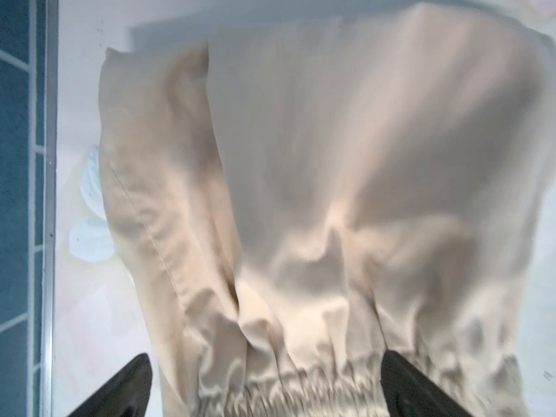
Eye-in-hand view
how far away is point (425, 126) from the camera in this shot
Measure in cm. 14.9 centimeters
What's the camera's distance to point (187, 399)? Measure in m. 0.164 meters
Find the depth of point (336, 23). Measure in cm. 13.9 centimeters
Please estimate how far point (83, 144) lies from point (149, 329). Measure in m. 0.139 meters
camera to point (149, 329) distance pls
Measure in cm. 15.7 centimeters
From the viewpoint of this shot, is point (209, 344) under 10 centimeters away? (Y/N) N
